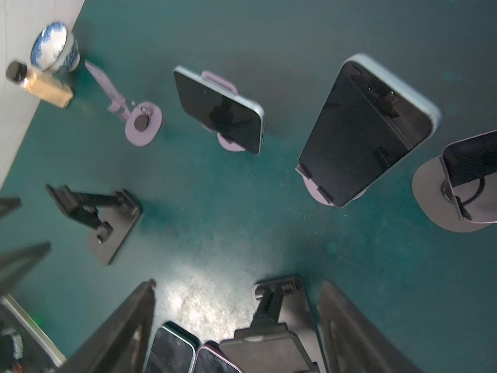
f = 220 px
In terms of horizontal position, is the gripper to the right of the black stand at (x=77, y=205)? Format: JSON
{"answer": true}

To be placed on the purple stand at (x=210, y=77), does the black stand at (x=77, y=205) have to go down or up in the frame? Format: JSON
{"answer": "up"}

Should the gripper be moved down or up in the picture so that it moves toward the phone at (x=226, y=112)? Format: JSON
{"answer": "up"}

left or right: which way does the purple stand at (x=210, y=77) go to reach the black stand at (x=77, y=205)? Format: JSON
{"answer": "left"}

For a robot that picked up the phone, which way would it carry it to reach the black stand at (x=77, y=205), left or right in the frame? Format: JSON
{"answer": "left"}

